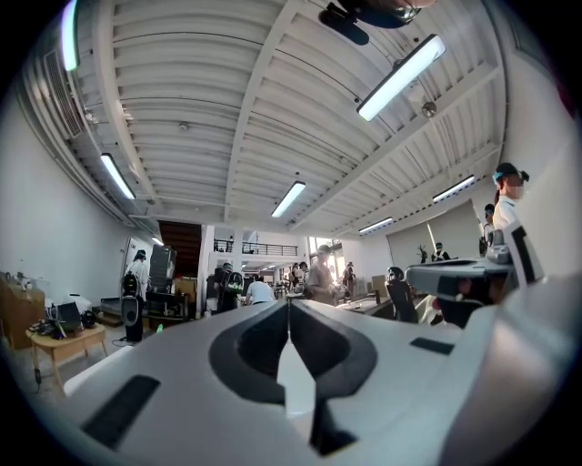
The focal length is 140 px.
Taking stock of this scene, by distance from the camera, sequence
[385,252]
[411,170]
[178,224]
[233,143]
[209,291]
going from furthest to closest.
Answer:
[385,252] > [178,224] > [209,291] > [411,170] > [233,143]

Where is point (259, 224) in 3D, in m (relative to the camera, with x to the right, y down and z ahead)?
(-0.865, -0.257, 3.870)

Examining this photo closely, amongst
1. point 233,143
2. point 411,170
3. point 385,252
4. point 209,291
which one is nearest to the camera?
point 233,143

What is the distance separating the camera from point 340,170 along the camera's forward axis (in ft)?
7.277

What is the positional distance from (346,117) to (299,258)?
4521 millimetres

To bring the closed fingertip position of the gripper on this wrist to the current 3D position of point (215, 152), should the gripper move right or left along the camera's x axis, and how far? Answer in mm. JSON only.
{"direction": "left", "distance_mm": 1079}

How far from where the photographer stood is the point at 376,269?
192.35 inches

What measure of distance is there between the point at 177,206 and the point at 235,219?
1.550 metres

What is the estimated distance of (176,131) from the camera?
4.012ft

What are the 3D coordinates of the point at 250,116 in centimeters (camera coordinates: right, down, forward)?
(-45.7, -135.6, 128.8)

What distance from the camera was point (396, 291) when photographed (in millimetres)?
1321

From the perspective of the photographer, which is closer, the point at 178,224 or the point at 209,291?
the point at 209,291

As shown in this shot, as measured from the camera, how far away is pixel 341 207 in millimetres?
3429

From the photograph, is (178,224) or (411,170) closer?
(411,170)

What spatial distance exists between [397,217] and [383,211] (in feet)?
4.210

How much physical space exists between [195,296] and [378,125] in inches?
184.51

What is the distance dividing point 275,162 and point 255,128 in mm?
627

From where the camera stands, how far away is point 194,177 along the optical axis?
6.740ft

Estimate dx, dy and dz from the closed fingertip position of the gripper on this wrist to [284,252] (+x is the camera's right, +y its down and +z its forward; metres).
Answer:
(-0.230, 0.693, 5.171)

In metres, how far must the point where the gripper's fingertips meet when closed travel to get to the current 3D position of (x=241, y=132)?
1.862

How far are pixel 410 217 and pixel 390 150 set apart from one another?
12.833ft

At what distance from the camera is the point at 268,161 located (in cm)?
197.2

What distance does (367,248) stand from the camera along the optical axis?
17.325 ft

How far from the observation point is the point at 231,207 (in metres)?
3.165

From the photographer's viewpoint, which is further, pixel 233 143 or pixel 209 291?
pixel 209 291

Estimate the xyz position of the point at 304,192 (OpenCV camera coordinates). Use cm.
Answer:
(29.7, -85.3, 279.2)

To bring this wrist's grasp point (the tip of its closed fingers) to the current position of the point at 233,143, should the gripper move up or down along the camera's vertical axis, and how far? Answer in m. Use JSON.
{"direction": "up", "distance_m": 1.181}
